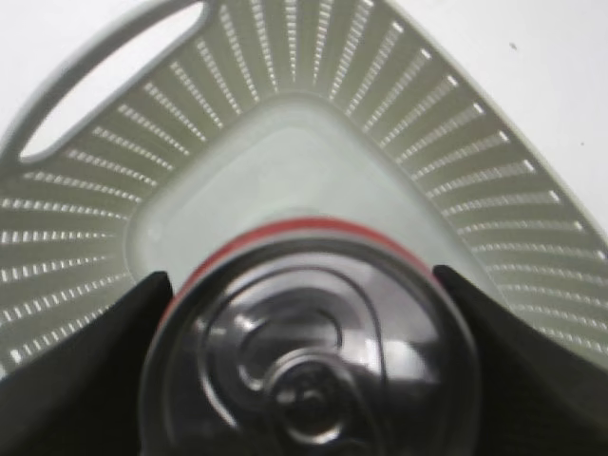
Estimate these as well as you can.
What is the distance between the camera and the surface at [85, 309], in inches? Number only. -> 8.1
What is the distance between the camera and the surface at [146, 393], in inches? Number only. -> 3.4
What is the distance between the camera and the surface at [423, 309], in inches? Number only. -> 3.5
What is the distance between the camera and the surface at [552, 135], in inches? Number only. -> 8.5
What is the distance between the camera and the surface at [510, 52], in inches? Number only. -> 8.5
